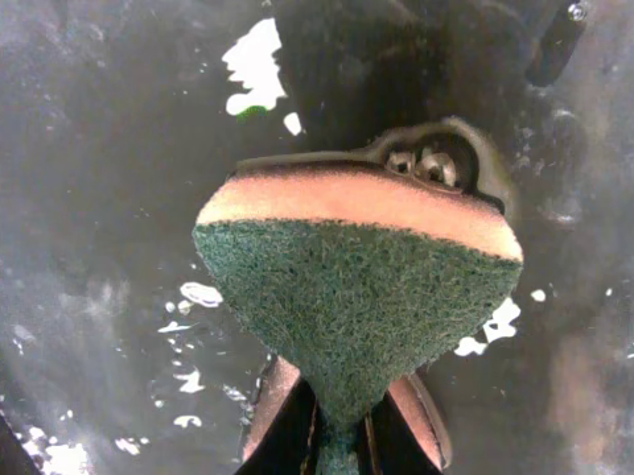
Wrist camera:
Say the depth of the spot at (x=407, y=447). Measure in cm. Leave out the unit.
6.0
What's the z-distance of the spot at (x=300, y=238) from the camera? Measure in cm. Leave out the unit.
6.9
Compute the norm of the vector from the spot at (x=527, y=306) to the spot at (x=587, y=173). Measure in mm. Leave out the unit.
34
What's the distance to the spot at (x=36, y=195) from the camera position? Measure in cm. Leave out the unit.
9.9
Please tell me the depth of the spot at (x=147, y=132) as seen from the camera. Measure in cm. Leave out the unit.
9.1
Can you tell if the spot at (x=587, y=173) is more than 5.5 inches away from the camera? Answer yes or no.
no
